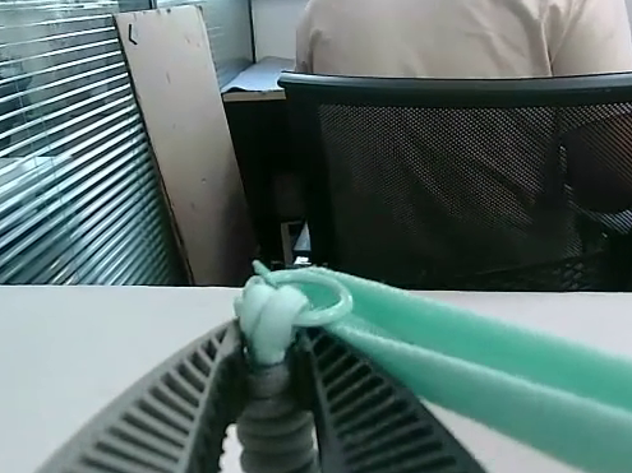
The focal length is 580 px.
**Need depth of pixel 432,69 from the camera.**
About 72.6 centimeters from the camera.

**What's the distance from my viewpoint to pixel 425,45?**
About 72.3 centimeters.

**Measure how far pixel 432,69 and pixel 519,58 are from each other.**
Just about 10.1 centimeters.

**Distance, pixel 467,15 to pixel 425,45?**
Just about 5.8 centimeters.

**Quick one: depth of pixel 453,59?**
Maybe 71.7 centimeters.

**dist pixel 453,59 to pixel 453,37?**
About 2.6 centimeters apart.

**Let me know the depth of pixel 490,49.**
Somewhere near 70.4 centimeters.

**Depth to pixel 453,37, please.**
I'd estimate 71.2 centimeters.

